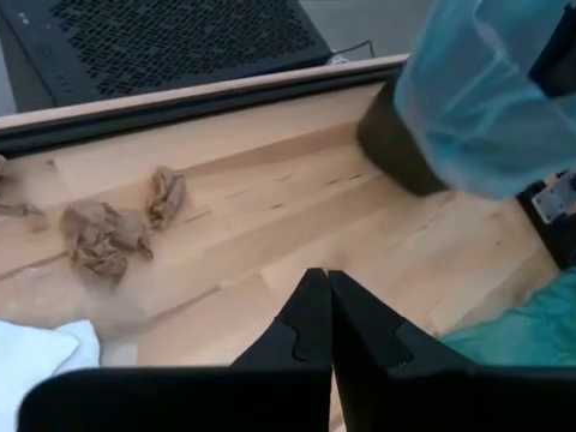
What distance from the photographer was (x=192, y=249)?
38.9cm

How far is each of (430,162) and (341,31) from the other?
5.525 ft

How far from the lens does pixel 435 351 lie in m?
0.06

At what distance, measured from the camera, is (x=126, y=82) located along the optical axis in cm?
64.1

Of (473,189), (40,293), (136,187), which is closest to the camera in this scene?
(40,293)

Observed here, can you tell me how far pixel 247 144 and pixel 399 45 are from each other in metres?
1.95

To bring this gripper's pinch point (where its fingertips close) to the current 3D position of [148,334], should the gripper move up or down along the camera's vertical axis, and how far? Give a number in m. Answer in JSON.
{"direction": "down", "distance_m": 0.084}

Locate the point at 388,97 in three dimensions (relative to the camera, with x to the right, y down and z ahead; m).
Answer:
(0.137, -0.161, 0.528)

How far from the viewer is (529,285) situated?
1.985 feet

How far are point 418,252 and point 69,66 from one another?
59.5cm

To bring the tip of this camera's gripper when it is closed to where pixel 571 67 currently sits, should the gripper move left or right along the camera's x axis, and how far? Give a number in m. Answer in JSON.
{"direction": "right", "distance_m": 0.223}

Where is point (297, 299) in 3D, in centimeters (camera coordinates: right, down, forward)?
(0.2, 1.8, 8.2)

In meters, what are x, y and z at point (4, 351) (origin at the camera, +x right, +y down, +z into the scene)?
(-0.212, 0.101, 0.290)

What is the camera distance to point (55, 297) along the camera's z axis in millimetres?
323

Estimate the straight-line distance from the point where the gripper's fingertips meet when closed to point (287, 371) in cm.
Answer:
7.6

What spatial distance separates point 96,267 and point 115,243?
0.122 feet

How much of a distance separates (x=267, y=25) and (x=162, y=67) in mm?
283

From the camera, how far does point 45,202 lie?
34.5cm

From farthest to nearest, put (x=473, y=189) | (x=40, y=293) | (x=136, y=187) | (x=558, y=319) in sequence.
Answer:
(x=558, y=319), (x=473, y=189), (x=136, y=187), (x=40, y=293)

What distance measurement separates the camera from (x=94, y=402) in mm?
35

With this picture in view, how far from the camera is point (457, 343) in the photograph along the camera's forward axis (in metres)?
0.48

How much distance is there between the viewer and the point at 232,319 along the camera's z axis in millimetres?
381

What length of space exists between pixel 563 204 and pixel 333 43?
4.699 feet

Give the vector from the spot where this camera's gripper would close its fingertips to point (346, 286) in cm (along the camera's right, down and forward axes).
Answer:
(0.2, -0.4, -1.8)

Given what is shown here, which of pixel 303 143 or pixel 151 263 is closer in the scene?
pixel 151 263

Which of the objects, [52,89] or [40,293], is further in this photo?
[52,89]
